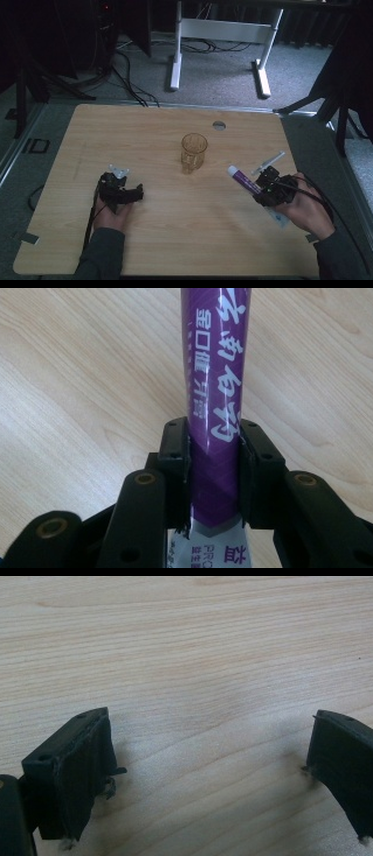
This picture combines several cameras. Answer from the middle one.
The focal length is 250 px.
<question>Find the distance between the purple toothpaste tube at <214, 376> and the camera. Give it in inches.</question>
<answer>Roughly 3 in from the viewpoint.</answer>
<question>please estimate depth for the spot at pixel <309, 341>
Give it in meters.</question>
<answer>I'd estimate 0.23 m.</answer>
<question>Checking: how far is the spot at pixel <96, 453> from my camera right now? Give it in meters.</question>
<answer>Maybe 0.21 m.</answer>
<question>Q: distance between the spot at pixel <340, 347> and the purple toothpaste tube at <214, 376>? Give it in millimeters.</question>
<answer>I'd say 210 mm.</answer>
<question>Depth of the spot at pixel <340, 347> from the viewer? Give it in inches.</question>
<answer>Somewhere near 9 in.</answer>
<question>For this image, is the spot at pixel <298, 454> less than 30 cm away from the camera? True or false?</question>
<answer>True</answer>
